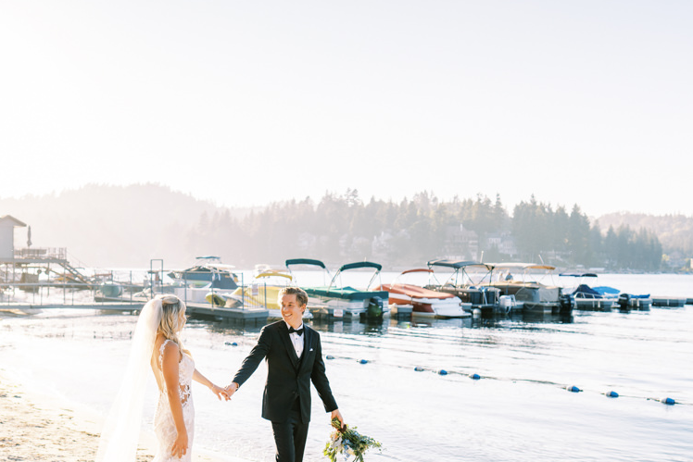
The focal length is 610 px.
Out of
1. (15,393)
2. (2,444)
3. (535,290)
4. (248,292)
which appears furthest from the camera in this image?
(535,290)

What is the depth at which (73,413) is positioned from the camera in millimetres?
11869

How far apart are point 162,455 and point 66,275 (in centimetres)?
5525

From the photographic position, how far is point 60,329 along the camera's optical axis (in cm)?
2927

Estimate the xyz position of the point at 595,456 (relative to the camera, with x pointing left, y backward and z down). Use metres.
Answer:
(-4.45, -10.87, 4.07)

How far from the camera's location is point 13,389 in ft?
43.8

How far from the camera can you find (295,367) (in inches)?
224

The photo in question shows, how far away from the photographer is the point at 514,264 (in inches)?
1878

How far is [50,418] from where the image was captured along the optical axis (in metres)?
10.8

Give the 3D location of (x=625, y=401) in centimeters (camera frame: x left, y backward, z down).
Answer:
(-757, -1665, 466)

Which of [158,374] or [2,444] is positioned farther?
[2,444]

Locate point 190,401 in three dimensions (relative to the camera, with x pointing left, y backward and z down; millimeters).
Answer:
(1346, -5120, 1470)

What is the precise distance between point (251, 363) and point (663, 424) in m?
12.0

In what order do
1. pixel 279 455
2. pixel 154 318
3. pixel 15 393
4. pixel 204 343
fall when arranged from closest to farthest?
pixel 154 318, pixel 279 455, pixel 15 393, pixel 204 343

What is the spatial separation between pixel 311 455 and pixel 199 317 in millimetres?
31556

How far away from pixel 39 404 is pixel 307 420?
904 centimetres

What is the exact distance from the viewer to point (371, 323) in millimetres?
39860

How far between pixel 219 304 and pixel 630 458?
107ft

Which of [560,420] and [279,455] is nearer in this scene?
[279,455]

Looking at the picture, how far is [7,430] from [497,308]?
4203 centimetres

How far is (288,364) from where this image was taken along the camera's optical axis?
569 centimetres

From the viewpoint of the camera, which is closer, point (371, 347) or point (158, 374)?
point (158, 374)

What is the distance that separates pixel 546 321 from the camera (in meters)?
44.9
